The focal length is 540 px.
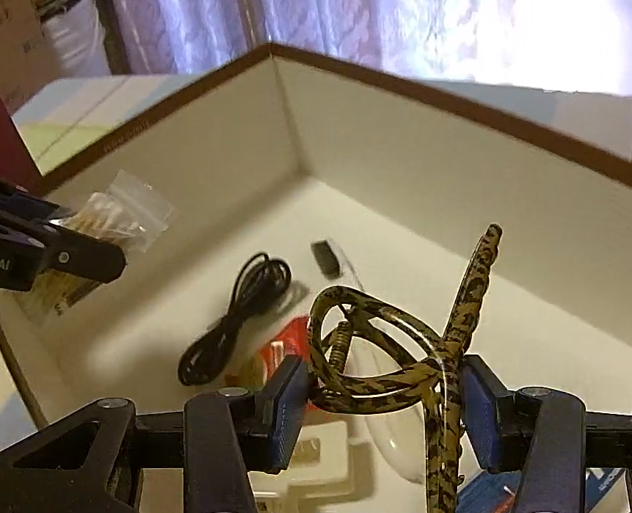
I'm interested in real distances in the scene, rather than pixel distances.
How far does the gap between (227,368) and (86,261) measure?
0.122 metres

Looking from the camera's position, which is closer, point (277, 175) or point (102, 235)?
point (102, 235)

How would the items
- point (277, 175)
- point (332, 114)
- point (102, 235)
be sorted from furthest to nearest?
1. point (277, 175)
2. point (332, 114)
3. point (102, 235)

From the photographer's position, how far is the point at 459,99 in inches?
10.68

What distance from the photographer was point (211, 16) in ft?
4.723

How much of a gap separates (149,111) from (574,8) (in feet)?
3.913

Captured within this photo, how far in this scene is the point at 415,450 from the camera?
258 millimetres

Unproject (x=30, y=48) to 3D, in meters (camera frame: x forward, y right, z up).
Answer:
(1.250, -0.780, 0.538)

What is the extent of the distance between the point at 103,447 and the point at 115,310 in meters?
0.312

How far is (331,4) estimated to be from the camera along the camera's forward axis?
4.442 feet

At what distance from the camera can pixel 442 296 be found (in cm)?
32.8

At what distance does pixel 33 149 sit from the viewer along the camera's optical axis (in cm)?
58.5

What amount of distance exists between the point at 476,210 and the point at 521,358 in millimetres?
89

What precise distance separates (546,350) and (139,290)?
272 mm

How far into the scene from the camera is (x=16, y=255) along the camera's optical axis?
0.582 feet

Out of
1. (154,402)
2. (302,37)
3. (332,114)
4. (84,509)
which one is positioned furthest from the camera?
(302,37)

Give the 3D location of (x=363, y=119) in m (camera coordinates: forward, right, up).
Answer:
(0.336, 0.029, 0.085)

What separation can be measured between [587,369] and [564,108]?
275 millimetres

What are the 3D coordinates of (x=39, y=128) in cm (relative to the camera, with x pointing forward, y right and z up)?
(62.0, -35.5, 15.6)

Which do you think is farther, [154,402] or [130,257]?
[154,402]

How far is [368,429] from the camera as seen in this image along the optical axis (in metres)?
0.278

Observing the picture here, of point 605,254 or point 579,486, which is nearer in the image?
point 579,486

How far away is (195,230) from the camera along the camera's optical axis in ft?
1.296
